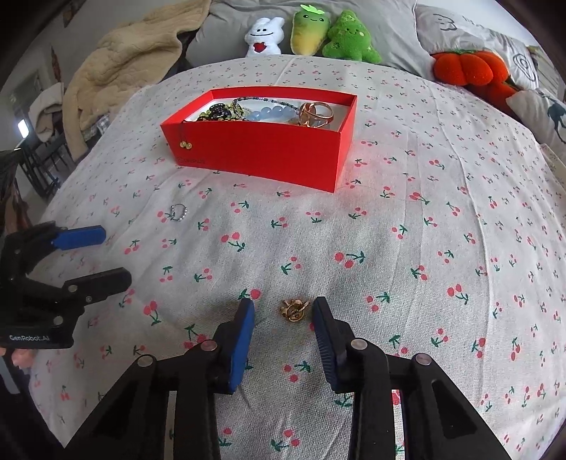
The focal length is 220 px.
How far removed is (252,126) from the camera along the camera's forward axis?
0.471ft

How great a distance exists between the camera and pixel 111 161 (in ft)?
0.819

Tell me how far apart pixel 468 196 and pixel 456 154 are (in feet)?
0.277

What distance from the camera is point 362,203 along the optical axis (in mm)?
156

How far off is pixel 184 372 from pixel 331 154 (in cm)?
15.1

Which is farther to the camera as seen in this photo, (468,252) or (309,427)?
(468,252)

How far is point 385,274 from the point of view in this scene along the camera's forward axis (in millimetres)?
121

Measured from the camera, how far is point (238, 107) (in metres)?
0.186

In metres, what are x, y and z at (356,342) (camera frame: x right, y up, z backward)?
(0.028, -0.036, -0.075)

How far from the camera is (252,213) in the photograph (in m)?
0.159

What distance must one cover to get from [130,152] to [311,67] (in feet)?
1.205

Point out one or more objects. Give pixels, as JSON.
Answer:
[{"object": "gold ring", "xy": [294, 310]}]

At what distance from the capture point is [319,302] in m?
0.106

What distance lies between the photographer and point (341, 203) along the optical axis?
0.519 ft

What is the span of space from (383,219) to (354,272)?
49mm

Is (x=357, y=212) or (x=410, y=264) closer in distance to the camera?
(x=410, y=264)

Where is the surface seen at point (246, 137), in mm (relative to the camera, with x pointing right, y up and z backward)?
(-30, 87, -154)

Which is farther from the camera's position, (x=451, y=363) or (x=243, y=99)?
(x=243, y=99)
